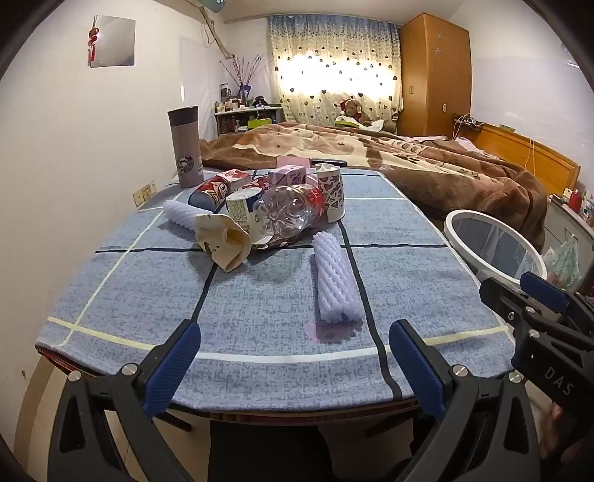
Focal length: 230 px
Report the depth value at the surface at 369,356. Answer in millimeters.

161 mm.

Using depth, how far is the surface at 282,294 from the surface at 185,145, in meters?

0.434 m.

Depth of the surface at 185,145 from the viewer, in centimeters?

43.8 cm.

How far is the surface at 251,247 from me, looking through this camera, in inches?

10.5 in.

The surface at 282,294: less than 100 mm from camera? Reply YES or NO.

NO.

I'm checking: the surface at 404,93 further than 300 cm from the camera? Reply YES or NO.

NO.

